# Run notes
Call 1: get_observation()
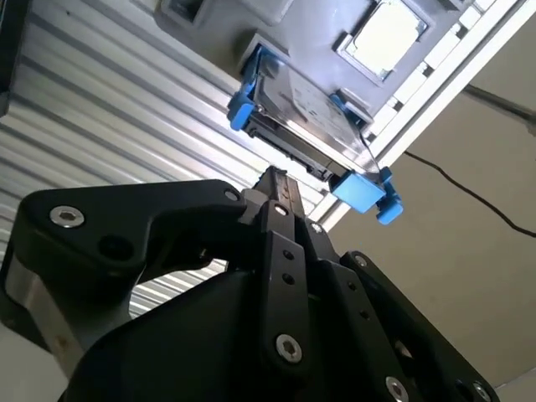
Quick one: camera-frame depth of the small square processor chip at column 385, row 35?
27.4 cm
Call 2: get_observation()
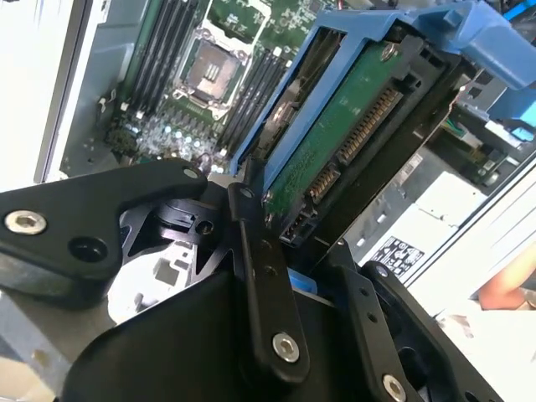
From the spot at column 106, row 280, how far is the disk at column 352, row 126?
7.9 cm
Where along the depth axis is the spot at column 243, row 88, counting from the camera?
42.3 cm
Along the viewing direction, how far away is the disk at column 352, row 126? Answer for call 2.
10.2 cm
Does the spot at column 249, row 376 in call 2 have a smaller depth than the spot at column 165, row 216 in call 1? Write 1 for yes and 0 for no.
1
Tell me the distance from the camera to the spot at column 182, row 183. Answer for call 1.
10.4 cm
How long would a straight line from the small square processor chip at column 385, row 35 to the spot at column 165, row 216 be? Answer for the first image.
26.4 cm
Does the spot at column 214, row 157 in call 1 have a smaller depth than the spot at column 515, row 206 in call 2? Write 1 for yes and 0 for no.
1
